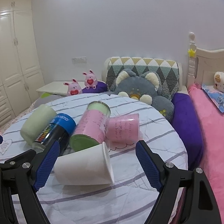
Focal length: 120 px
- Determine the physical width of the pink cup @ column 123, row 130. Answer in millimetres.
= 67
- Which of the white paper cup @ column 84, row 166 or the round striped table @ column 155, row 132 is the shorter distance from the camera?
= white paper cup
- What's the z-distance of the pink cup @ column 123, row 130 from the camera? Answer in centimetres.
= 23.6
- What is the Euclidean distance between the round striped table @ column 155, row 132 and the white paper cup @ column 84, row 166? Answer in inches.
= 8.1
